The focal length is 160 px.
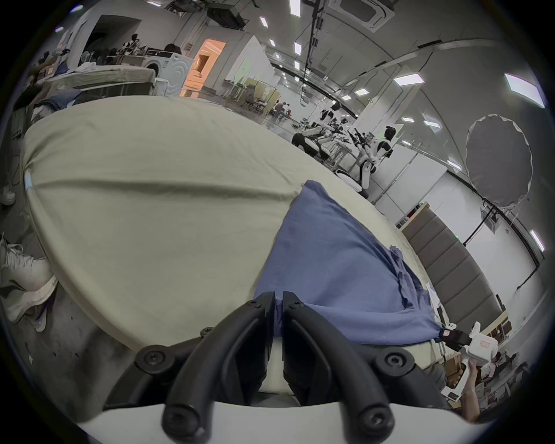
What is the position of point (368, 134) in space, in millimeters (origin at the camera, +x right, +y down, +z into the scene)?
(3300, -3228, 4843)

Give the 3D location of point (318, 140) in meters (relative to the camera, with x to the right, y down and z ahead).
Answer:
(1.333, -2.657, 4.767)

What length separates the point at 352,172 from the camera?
185.09 inches

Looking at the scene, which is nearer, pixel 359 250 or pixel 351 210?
pixel 359 250

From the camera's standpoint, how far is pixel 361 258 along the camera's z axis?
335 millimetres

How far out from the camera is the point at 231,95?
5.463 metres

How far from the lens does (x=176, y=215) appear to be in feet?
0.568

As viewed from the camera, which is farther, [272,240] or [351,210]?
[351,210]

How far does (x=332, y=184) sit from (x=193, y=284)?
0.758 m

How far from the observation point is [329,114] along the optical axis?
10.290 feet

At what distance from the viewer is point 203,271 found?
148mm

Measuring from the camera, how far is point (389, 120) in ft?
14.385

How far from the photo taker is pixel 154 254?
0.420 ft

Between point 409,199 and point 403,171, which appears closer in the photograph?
point 409,199

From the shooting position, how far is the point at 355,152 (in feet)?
11.302

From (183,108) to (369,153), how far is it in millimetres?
2541

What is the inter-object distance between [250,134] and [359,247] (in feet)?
2.000

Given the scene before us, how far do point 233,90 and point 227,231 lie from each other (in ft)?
25.609

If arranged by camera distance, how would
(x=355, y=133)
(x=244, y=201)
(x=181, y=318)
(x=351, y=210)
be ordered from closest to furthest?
1. (x=181, y=318)
2. (x=244, y=201)
3. (x=351, y=210)
4. (x=355, y=133)

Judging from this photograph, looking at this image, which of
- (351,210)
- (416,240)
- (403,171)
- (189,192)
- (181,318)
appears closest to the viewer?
(181,318)

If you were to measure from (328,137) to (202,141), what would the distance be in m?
5.233

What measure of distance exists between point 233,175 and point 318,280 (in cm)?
24.3

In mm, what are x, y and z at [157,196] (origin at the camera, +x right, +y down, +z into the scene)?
(-154, -33, 174)
